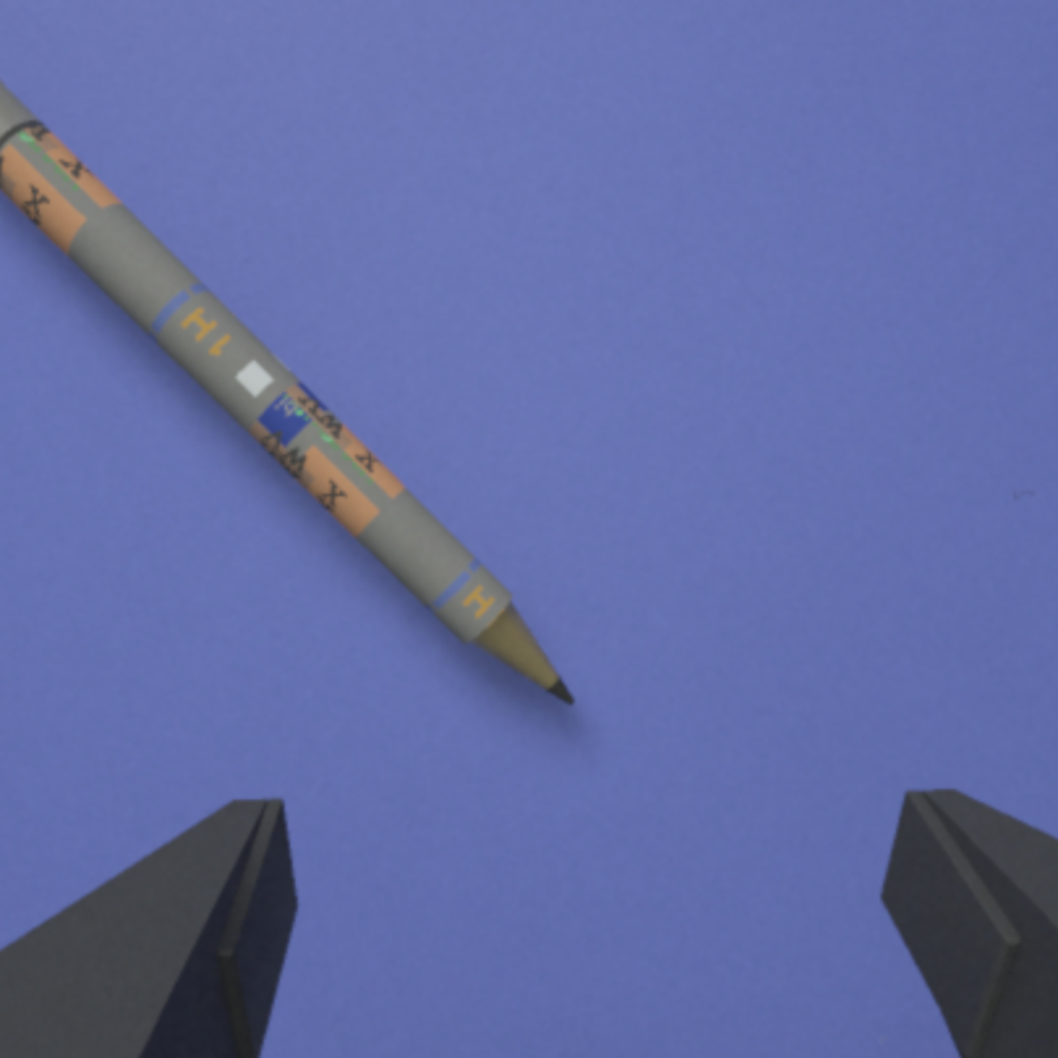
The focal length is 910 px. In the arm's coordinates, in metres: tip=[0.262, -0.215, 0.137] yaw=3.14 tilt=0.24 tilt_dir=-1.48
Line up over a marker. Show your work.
Marker: at (228, 361)
Where the gripper would land: (560, 668)
Offset right in the image ≈ -0.050 m
Offset up in the image ≈ 0.051 m
Image right, in the arm's axes = (cos(yaw), sin(yaw)) = (cos(3.14), sin(3.14)) = (-1.000, 0.002)
Image up, in the arm's axes = (-sin(yaw), cos(yaw)) = (-0.002, -1.000)
Move = offset right * image right + offset up * image up = -0.050 * (-1.000, 0.002) + 0.051 * (-0.002, -1.000) = (0.050, -0.051) m
Target = tip + move = (0.262, -0.215) + (0.050, -0.051) = (0.312, -0.266) m
Length of the move = sqrt(0.050^2 + (-0.051)^2) = 0.071 m
Lined up before moving (within 0.02 m)? 0.071 >= 0.02, so no
